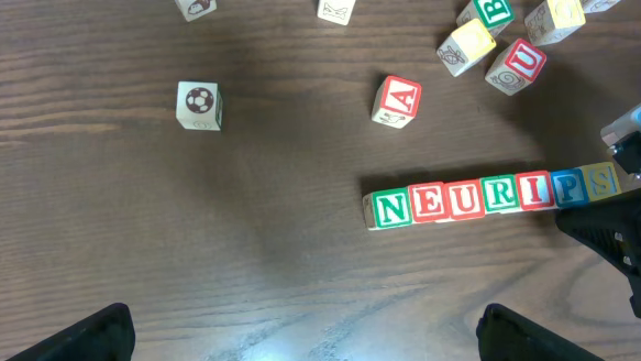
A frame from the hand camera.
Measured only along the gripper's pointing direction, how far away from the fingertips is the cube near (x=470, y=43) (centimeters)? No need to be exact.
25 centimeters
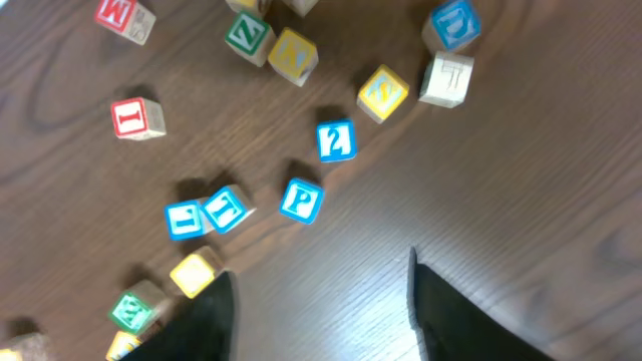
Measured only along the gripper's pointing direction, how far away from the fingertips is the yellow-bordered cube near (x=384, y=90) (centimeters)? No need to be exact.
19 centimeters
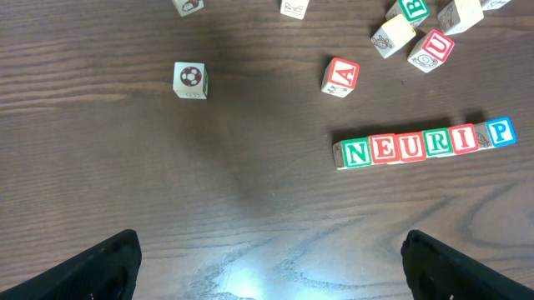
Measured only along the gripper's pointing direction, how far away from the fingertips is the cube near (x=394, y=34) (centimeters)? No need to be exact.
25 centimeters
